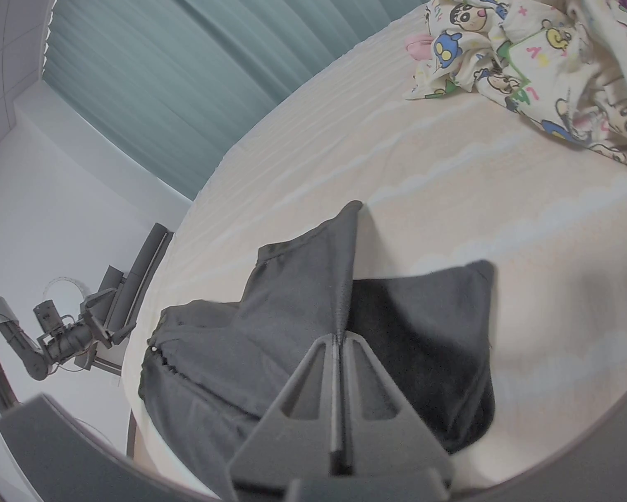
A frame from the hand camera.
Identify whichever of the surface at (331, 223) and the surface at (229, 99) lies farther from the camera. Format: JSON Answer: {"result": "surface at (229, 99)"}
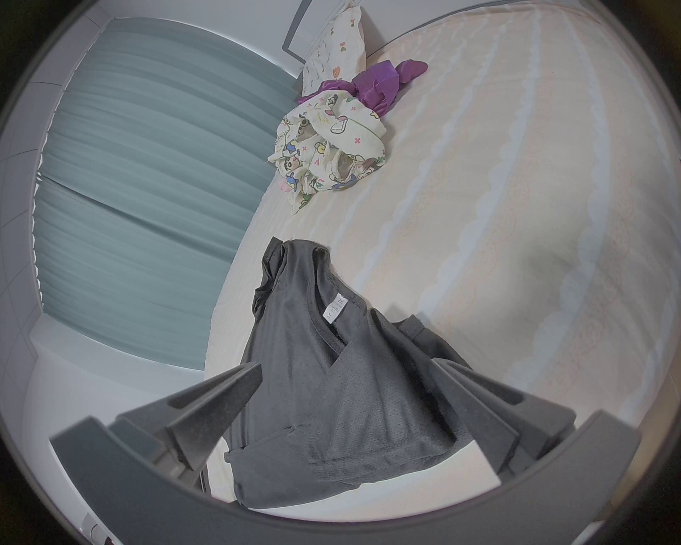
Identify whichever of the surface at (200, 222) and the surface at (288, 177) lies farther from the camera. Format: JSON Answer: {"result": "surface at (200, 222)"}
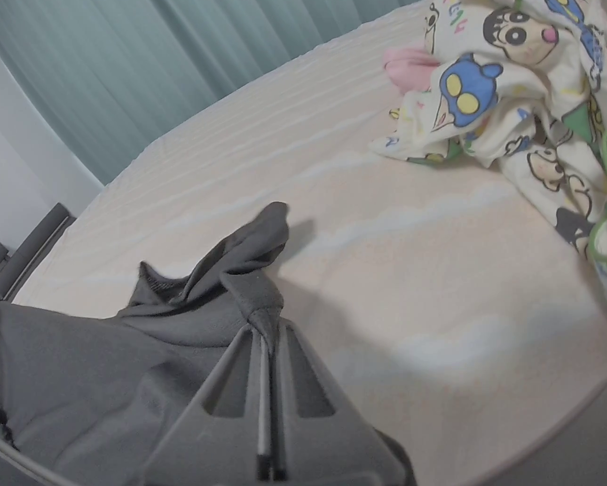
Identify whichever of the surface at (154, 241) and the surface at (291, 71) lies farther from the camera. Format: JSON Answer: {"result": "surface at (291, 71)"}
